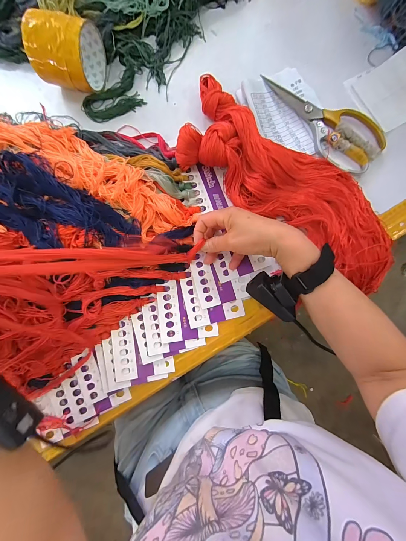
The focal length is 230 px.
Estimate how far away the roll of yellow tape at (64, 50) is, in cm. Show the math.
Edges: (24, 50), (105, 50)
Actual size ≈ 12.0 cm
Size in pixels = 105 - 24 = 81 px
Depth = focal length · actual size / size in pixels = 230 · 12.0 / 81 = 34.1 cm
